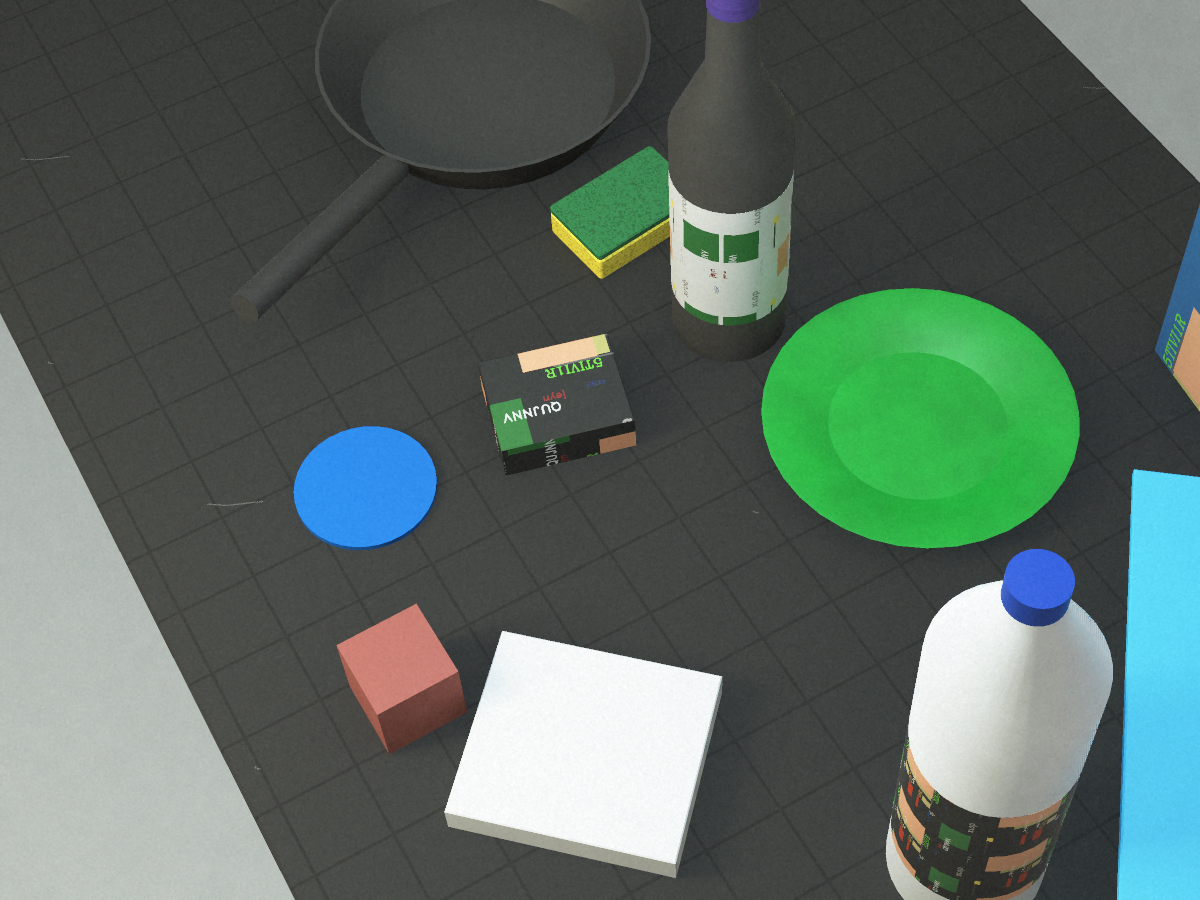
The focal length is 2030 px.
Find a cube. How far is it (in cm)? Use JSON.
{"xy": [403, 678], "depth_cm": 115.6}
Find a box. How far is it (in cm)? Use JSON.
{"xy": [586, 753], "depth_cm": 115.8}
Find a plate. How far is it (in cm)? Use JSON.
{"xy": [920, 418], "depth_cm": 129.7}
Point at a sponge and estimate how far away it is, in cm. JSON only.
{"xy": [616, 213], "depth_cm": 137.3}
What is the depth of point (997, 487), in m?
1.260
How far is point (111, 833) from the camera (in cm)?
200.2
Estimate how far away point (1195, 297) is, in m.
1.246
